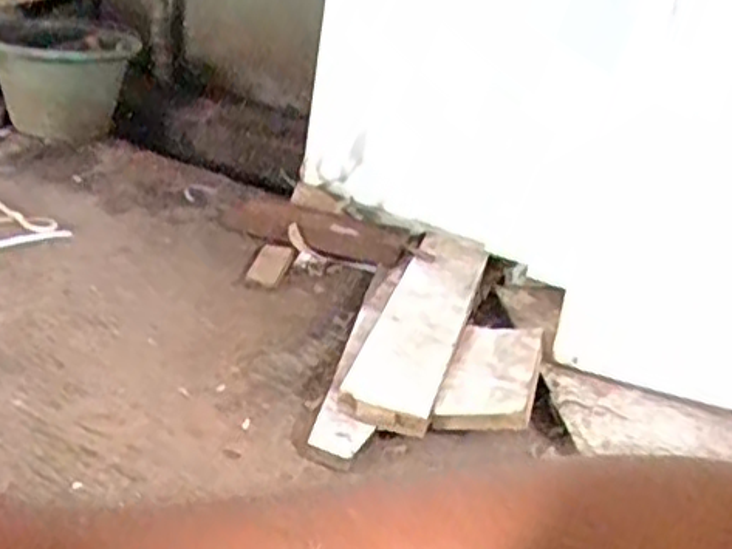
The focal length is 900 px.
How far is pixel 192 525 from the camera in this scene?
214mm

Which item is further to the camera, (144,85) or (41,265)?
(144,85)

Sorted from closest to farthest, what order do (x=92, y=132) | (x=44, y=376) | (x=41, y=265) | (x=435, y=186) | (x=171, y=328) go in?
(x=44, y=376)
(x=171, y=328)
(x=41, y=265)
(x=435, y=186)
(x=92, y=132)

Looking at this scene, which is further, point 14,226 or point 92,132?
point 92,132

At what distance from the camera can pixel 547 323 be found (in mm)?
1063

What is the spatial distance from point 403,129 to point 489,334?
1.163 ft

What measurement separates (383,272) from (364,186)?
248 millimetres

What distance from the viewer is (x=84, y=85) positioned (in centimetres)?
151.4

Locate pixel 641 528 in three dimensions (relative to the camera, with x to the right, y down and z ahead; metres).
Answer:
(0.089, 0.082, 0.289)

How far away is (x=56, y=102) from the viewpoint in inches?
58.65

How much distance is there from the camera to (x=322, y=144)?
1.387 meters

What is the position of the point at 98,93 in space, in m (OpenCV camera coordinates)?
(-0.460, -0.311, 1.547)

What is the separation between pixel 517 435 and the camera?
868 millimetres

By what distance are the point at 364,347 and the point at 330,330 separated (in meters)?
0.089

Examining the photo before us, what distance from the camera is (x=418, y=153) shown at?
1.255m

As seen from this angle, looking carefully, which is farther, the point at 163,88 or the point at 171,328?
the point at 163,88

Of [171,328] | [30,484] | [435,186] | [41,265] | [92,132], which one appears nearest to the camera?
[30,484]

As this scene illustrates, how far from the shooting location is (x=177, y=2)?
1.649m

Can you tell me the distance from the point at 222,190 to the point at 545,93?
0.584 metres

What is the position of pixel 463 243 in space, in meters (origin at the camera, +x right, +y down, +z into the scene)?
(0.135, -0.043, 1.234)

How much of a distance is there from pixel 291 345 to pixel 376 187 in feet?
1.341

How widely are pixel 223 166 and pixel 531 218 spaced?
2.004ft

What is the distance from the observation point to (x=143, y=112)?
161.4 centimetres
